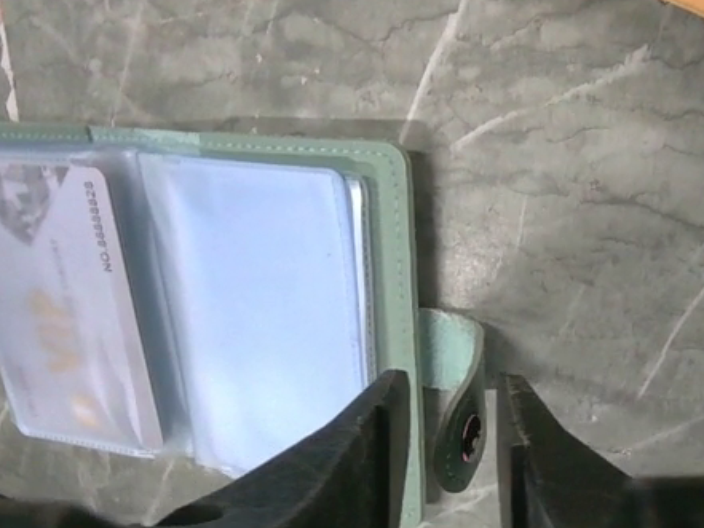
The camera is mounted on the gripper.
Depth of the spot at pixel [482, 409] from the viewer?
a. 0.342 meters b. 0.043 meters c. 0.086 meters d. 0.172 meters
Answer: d. 0.172 meters
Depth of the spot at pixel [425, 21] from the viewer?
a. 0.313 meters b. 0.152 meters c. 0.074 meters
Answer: b. 0.152 meters
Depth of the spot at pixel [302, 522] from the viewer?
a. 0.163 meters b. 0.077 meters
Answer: b. 0.077 meters
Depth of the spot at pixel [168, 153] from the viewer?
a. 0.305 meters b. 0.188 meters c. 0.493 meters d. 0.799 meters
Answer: b. 0.188 meters
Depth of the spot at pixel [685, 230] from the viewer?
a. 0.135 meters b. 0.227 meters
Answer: a. 0.135 meters
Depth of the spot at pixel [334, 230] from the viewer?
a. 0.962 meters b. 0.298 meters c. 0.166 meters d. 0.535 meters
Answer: c. 0.166 meters
